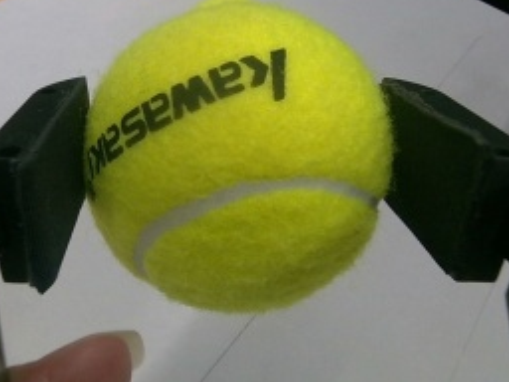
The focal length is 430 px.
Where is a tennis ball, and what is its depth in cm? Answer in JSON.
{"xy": [237, 134], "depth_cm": 7.8}
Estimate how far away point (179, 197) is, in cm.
8.1
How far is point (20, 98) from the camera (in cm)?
28.7
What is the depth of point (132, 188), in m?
0.086
